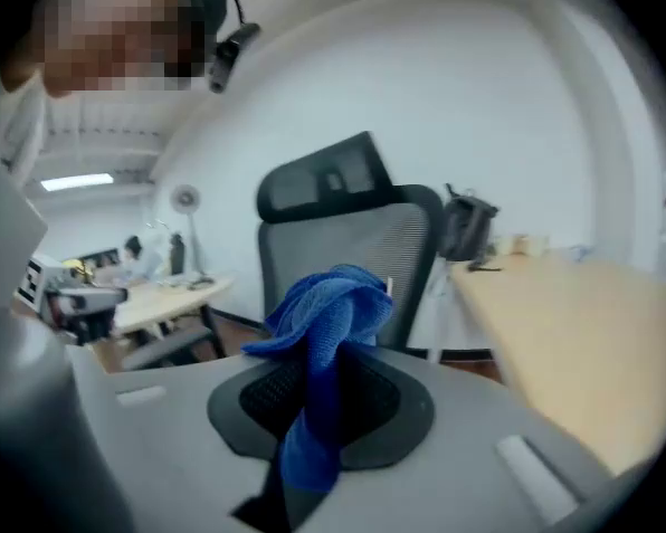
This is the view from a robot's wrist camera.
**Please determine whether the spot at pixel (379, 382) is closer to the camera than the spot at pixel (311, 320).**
Yes

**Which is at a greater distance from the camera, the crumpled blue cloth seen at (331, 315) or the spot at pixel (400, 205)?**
The spot at pixel (400, 205)

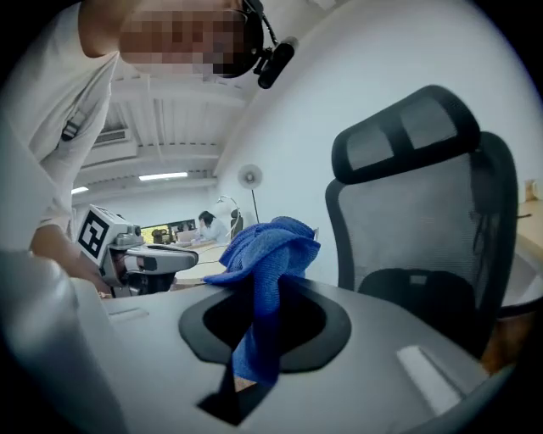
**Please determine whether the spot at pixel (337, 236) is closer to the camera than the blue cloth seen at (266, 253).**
No

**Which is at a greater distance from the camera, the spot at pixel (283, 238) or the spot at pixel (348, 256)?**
The spot at pixel (348, 256)

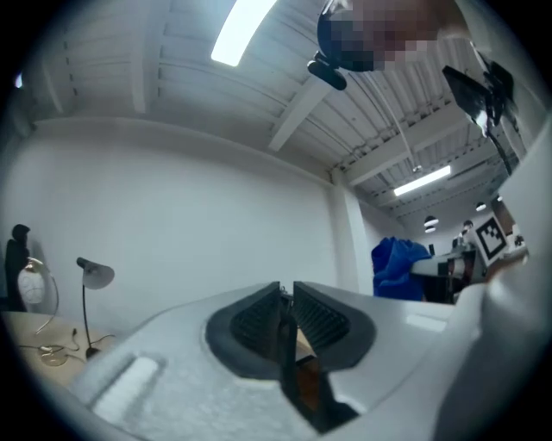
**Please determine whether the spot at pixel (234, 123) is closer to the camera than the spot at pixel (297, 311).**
No

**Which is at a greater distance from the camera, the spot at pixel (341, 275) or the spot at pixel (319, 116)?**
The spot at pixel (341, 275)

